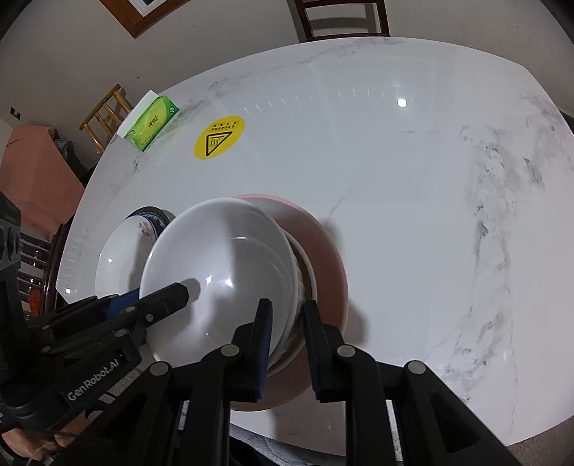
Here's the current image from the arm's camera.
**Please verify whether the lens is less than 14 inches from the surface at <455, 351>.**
yes

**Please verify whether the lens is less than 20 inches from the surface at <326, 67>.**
yes

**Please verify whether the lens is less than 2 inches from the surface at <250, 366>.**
no

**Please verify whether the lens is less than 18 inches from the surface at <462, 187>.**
yes

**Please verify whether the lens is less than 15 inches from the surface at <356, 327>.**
yes

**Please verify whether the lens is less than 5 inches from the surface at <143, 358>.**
no

